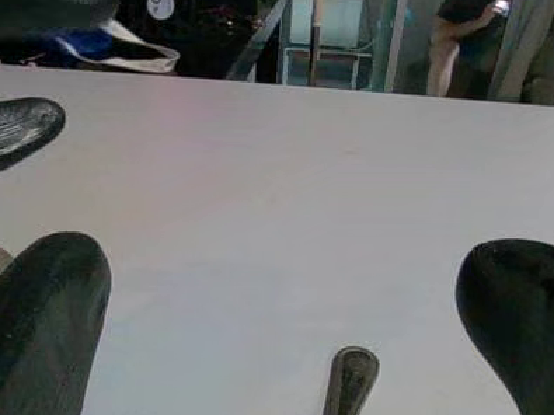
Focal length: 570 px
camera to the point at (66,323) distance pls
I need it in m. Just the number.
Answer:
0.081
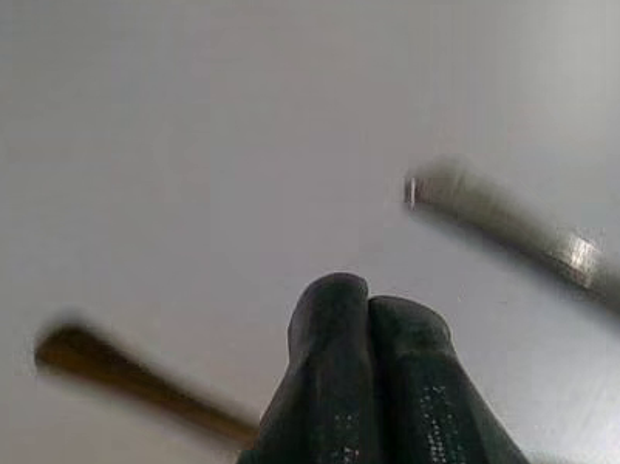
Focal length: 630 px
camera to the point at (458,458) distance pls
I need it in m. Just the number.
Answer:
0.060
